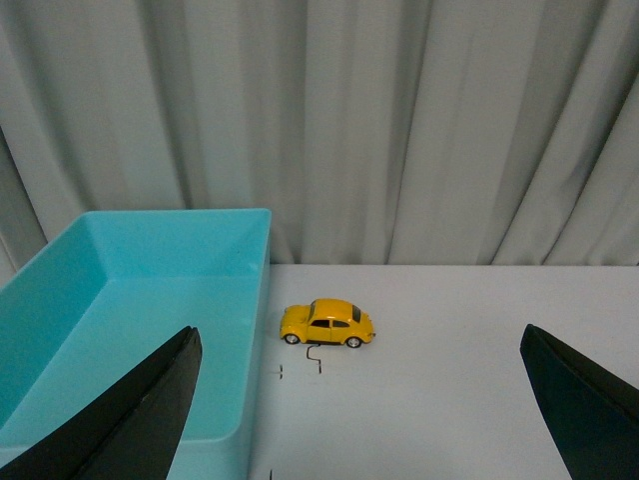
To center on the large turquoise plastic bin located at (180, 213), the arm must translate left.
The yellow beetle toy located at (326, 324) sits 34.1 centimeters from the gripper's fingertips.
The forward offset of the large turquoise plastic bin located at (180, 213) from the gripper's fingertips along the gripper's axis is 37.8 centimeters.
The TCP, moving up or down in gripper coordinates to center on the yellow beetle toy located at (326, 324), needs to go 22.3 centimeters down.
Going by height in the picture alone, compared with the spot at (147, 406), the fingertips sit higher.
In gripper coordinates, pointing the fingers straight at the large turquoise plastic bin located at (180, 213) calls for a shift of 18.3 centimeters to the left and 14.6 centimeters down.
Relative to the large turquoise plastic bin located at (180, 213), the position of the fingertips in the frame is lower.
